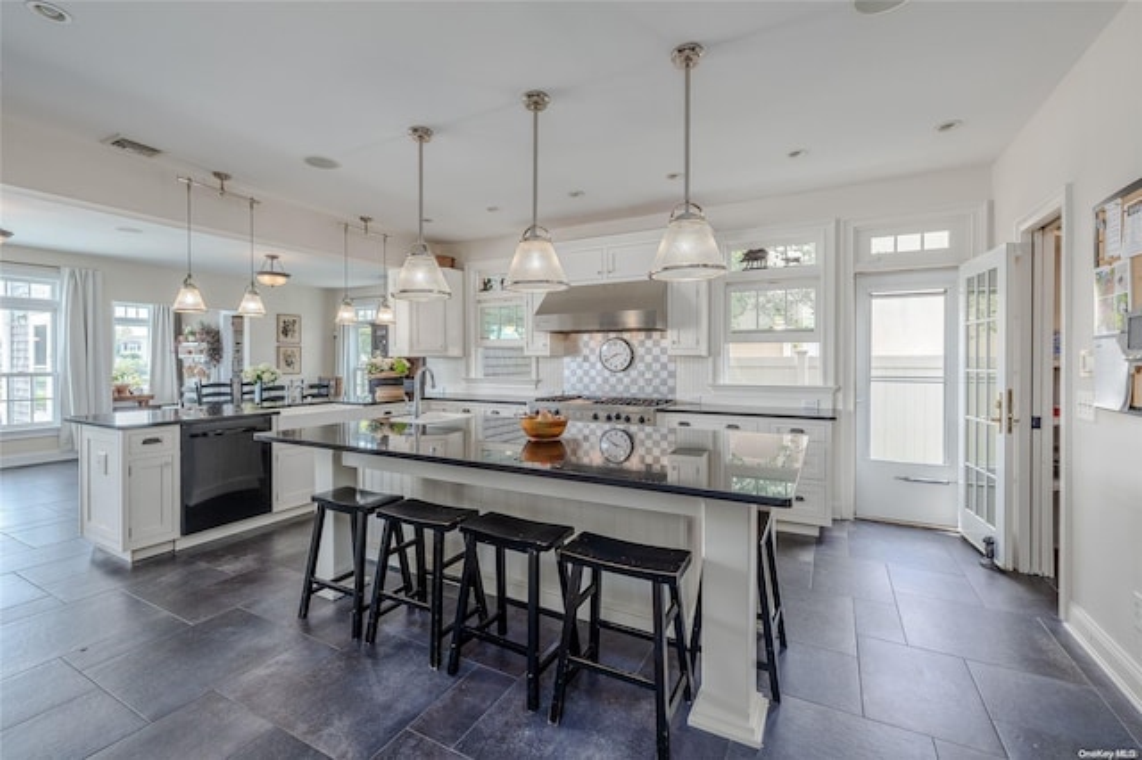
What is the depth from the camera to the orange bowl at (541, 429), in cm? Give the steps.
Edges: (520, 426), (567, 426)
Physical span parallel to the image plane ~ 22.6 cm
Span in pixels = 567 - 520 = 47 px
Focal length ~ 520 px
Distance from the camera = focal length * physical span / span in pixels = 520 * 22.6 / 47 = 250.0 cm
